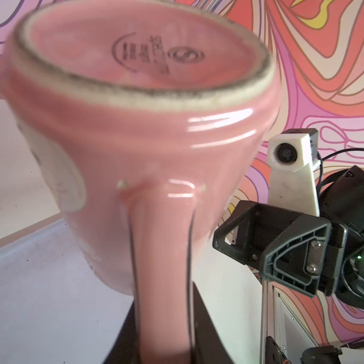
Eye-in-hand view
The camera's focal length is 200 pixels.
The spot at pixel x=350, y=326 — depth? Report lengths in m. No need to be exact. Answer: 0.67
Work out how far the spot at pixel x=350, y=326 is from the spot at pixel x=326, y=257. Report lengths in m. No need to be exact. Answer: 0.70
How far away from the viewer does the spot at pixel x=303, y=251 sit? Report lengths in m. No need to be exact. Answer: 0.20
